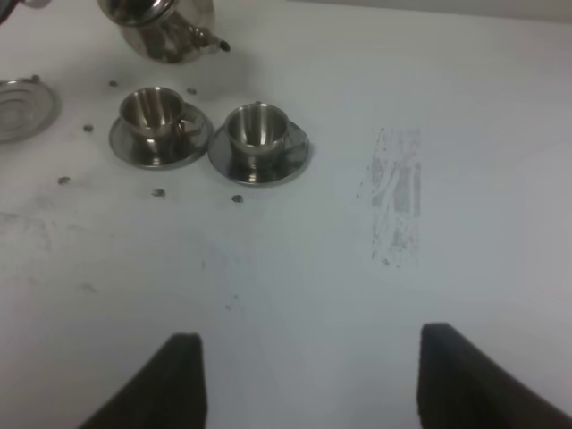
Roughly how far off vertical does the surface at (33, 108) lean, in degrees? Approx. 88°.
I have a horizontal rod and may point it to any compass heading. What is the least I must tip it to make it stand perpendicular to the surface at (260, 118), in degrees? Approx. 56°.
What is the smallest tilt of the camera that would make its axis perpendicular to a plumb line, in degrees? Approx. 49°.
